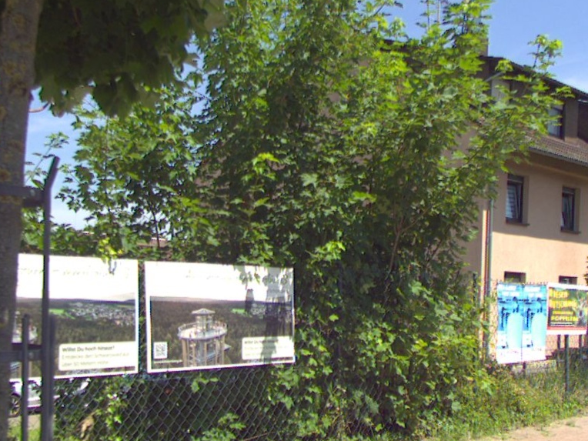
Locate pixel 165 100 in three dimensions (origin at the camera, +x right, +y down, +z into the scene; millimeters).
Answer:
(-516, -459, 3083)

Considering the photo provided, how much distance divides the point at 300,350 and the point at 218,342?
98 cm

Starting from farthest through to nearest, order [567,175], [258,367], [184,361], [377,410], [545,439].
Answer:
[567,175] > [545,439] > [377,410] > [258,367] > [184,361]

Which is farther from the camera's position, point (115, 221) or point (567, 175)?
point (567, 175)

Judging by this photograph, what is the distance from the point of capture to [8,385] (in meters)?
4.34

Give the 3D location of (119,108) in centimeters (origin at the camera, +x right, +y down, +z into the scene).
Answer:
(-67, -41, 293)

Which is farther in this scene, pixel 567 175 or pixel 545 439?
pixel 567 175

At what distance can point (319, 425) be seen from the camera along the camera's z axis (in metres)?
7.29

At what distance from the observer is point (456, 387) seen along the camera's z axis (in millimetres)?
7843

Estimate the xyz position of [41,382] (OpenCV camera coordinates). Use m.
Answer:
(-1.53, 0.93, 4.43)

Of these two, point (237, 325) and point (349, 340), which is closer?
point (237, 325)

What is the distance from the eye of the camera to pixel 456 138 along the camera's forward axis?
24.4ft

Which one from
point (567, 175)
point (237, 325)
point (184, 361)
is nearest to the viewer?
point (184, 361)

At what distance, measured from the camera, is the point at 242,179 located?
594 cm

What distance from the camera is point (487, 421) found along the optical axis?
7.88 m

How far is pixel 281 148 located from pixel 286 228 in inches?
25.9

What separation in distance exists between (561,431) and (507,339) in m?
1.08

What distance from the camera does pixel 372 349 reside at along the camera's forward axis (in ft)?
21.1

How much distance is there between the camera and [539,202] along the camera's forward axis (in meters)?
24.0

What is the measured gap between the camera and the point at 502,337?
8.49 m

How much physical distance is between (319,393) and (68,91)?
373cm

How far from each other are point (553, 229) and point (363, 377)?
62.8ft

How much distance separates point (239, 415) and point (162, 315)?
1.83 metres
